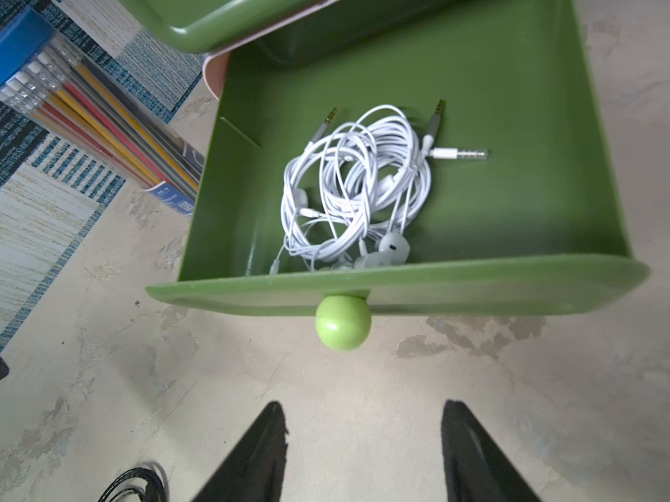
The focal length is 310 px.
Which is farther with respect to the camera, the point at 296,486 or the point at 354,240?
the point at 296,486

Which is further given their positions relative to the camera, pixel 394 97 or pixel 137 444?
pixel 137 444

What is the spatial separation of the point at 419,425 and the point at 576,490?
81 mm

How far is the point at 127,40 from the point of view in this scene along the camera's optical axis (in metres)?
0.585

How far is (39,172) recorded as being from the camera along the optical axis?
0.547m

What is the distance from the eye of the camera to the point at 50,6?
51.1 centimetres

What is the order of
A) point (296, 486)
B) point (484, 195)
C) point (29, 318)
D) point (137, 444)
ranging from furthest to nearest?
point (29, 318) → point (137, 444) → point (296, 486) → point (484, 195)

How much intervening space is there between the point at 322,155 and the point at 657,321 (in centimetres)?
20.3

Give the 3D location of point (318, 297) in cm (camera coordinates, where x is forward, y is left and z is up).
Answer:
(13.6, 0.6, -1.8)

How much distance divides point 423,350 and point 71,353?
1.446 ft

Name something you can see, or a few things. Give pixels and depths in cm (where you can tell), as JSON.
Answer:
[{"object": "drawer knob", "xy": [342, 322], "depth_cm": 13.0}, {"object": "open green drawer", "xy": [550, 113]}]

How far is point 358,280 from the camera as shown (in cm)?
10.7

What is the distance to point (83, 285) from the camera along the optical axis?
484mm

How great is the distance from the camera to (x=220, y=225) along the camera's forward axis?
0.204 metres

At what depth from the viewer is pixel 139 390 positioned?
330 millimetres

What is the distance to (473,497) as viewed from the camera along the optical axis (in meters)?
0.073

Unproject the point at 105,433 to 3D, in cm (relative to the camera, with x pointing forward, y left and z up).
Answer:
(32.8, 21.8, -16.4)

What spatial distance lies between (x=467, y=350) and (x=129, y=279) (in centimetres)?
42.0
